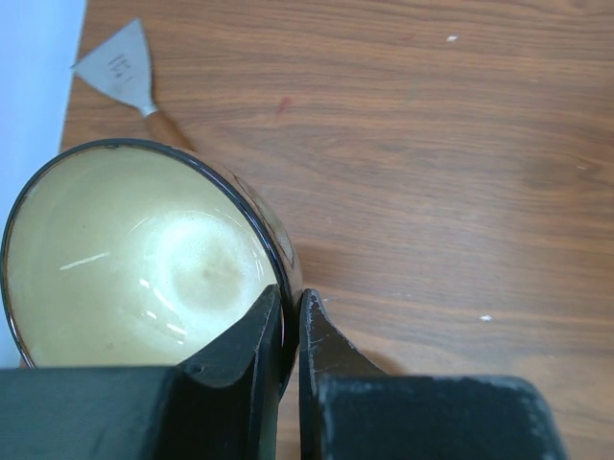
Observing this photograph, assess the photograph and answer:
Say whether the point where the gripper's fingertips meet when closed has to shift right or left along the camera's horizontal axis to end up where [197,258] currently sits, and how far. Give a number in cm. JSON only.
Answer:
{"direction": "left", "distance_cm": 4.9}

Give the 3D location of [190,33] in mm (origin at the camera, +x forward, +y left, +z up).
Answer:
(387, 128, 209)

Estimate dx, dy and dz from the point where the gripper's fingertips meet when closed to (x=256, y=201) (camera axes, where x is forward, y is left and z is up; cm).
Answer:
(-1.1, 1.2, 3.6)

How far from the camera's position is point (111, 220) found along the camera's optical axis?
16.9cm

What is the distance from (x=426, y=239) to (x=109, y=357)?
27.8 cm

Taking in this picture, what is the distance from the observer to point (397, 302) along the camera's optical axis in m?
0.355

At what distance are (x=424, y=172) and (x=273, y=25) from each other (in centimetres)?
21.5

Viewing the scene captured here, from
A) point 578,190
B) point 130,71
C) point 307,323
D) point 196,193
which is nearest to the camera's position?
point 307,323

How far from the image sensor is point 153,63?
0.389m

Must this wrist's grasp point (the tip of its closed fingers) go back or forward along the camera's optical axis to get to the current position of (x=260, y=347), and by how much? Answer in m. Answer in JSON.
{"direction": "back", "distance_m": 0.063}

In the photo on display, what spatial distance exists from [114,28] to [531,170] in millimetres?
450

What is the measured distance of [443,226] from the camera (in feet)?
1.164

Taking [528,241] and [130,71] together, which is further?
[130,71]

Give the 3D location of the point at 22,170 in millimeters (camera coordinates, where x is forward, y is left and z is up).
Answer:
(381, 300, 65)

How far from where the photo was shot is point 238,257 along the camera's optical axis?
0.583ft

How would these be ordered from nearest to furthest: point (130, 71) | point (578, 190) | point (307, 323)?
point (307, 323), point (578, 190), point (130, 71)

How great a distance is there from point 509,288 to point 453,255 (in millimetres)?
60

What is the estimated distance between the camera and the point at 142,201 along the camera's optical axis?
0.168 m

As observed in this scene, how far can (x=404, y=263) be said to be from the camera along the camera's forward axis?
1.168 ft

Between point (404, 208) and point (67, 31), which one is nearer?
point (404, 208)

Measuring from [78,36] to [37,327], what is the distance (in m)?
0.371

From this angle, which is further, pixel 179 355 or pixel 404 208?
pixel 404 208

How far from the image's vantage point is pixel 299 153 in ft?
1.215

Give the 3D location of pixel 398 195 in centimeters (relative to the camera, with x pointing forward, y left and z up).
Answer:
(36.0, -8.2, 3.6)

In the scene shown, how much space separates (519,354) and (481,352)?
3.5cm

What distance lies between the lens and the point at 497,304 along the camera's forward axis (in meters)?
0.347

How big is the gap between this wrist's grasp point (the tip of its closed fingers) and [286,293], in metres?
0.022
